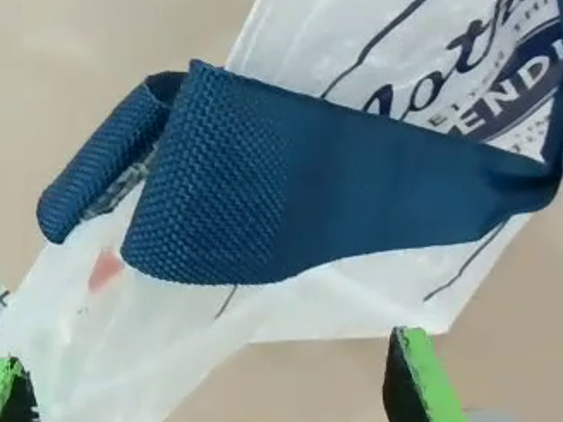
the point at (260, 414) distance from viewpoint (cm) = 41
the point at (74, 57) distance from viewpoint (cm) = 47
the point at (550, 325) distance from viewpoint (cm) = 34
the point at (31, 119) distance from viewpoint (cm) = 49
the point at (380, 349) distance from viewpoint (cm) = 38
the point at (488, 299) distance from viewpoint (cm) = 35
